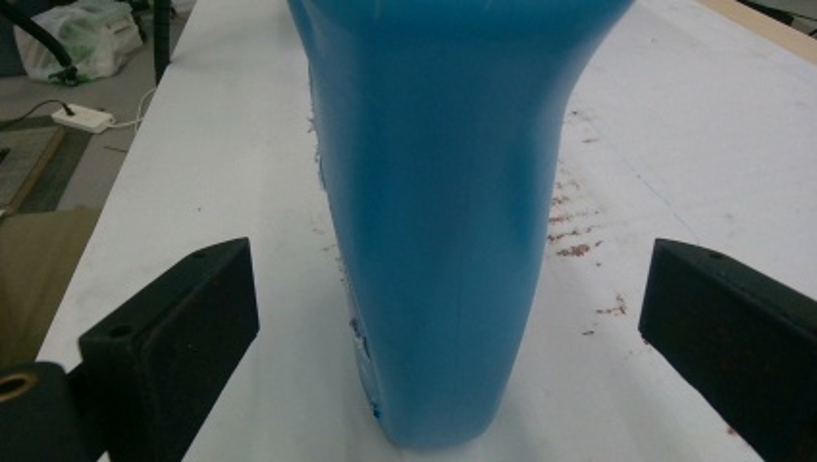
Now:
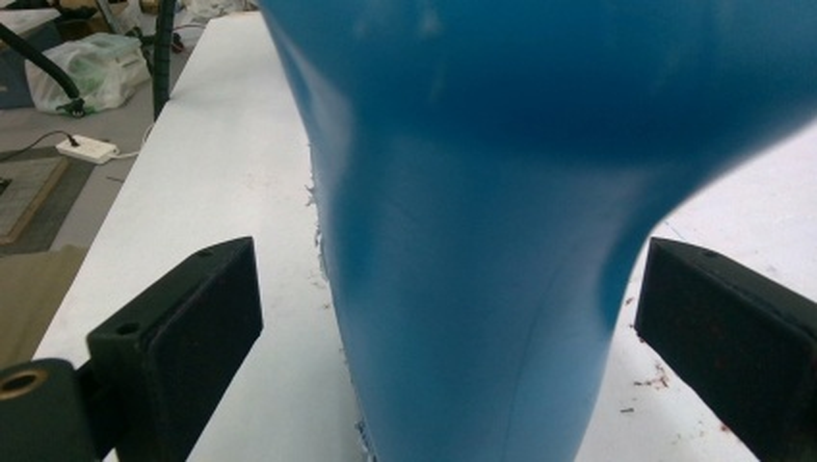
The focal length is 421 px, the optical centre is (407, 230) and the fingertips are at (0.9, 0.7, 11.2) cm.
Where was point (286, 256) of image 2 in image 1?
[287, 207]
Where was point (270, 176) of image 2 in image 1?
[271, 134]
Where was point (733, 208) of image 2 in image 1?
[701, 163]
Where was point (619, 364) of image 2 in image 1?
[583, 296]
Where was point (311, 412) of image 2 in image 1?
[313, 336]
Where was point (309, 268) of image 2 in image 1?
[309, 217]
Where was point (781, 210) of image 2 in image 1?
[745, 165]
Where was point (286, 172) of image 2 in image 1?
[286, 130]
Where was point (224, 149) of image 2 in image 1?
[226, 110]
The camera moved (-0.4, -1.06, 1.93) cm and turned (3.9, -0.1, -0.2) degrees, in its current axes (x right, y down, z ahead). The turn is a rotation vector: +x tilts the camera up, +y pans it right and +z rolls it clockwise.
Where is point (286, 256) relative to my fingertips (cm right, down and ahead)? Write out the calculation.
Same point in image 1: (287, 207)
Lens distortion: small
With the camera's turn undone = (287, 207) rotated by (-3.9, 0.1, 0.2) degrees = (288, 235)
Shift in y = 235 - 256 = -21 px
Pixels from centre = 235 - 230 = 5 px
Depth = (focal length × move down - pixels from centre × move ahead) / shift = (421 × (-1.06) - 5 × 1.93) / (-21) = (-446.26 - 9.65) / (-21) = -455.91 / (-21) = 21.7 cm
Right of the camera = (x - centre x) × depth / focal length = (286 - 407) × 21.7 / 421 = -6.2 cm
Down from the camera = (y - centre y) × depth / focal length = (256 - 230) × 21.7 / 421 = 1.3 cm
From the fingertips = (right, down, depth) - fingertips = (-6.2, 1.3, 21.7) - (0.9, 0.7, 11.2) = (-7.1, 0.6, 10.5) cm
Between the fingers? no
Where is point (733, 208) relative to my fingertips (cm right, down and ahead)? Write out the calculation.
Same point in image 1: (701, 163)
Lens distortion: small
With the camera's turn undone = (701, 163) rotated by (-3.9, 0.1, 0.2) degrees = (700, 193)
Shift in x = 700 - 733 = -33 px
Pixels from centre = 700 - 407 = 293 px
Depth = (focal length × move right - pixels from centre × move ahead) / shift = (421 × (-0.4) - 293 × 1.93) / (-33) = (-168.4 - 565.49) / (-33) = -733.89 / (-33) = 22.2 cm
Right of the camera ≈ 17.4 cm
Down from the camera ≈ -1.1 cm
From the fingertips = (right, down, depth) - fingertips = (17.4, -1.1, 22.2) - (0.9, 0.7, 11.2) = (16.5, -1.8, 11.0) cm
Between the fingers? no
